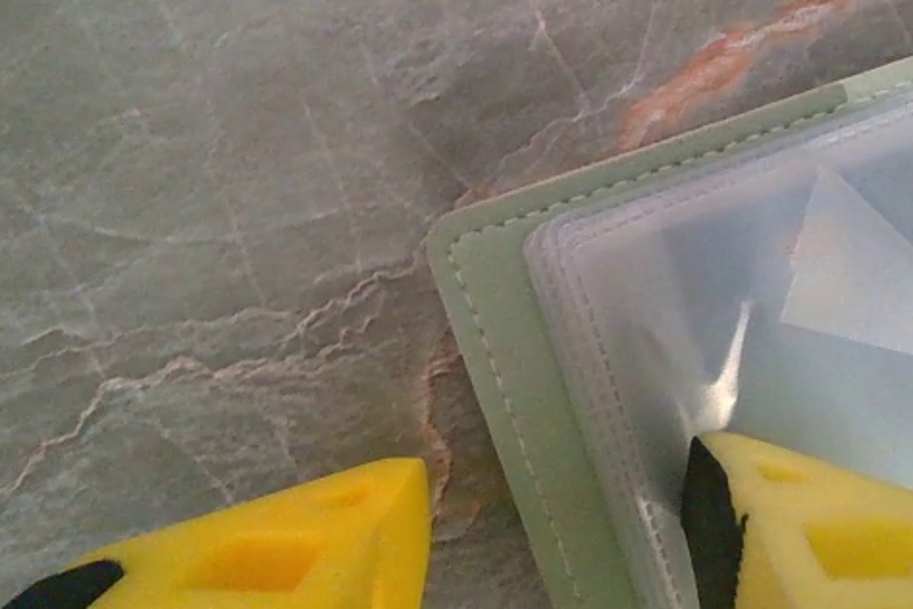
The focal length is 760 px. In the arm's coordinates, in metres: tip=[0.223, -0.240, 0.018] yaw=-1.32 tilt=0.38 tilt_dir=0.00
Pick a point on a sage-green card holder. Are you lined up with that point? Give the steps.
Sage-green card holder: pixel (898, 274)
Where the gripper would land: (554, 455)
Error right in the image ≈ 0.045 m
Error up in the image ≈ 0.023 m
Image right, in the arm's axes = (cos(yaw), sin(yaw)) = (cos(-1.32), sin(-1.32)) = (0.248, -0.969)
Image up, in the arm's axes = (-sin(yaw), cos(yaw)) = (0.969, 0.248)
Move = error right × image right + error up × image up = 0.045 × (0.248, -0.969) + 0.023 × (0.969, 0.248) = (0.033, -0.038) m
New position = tip + move = (0.223, -0.240) + (0.033, -0.038) = (0.256, -0.278) m
Length of the move = √(0.033² + (-0.038)²) = 0.050 m
Lined up (within 0.02 m)? 0.050 ≥ 0.02, so no
